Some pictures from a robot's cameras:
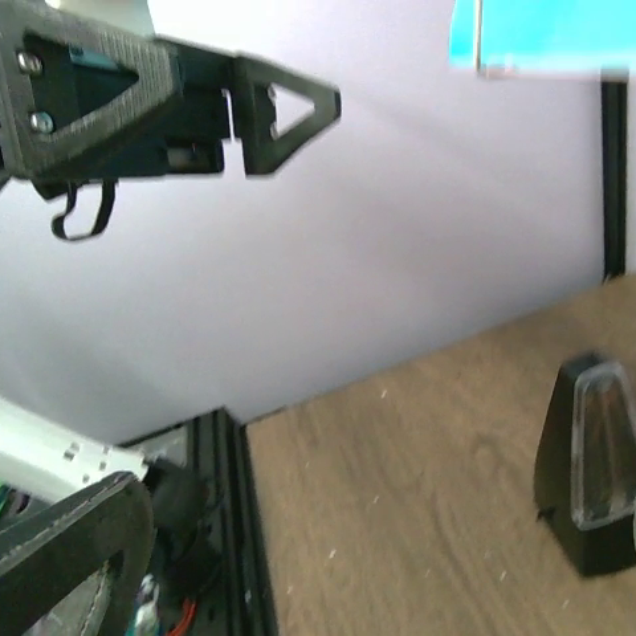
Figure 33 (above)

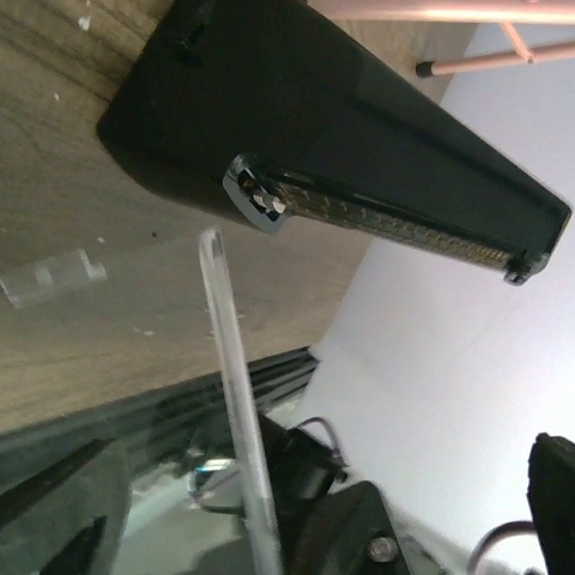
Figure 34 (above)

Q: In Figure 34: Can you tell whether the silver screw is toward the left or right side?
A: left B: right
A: B
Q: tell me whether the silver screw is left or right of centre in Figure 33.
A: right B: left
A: B
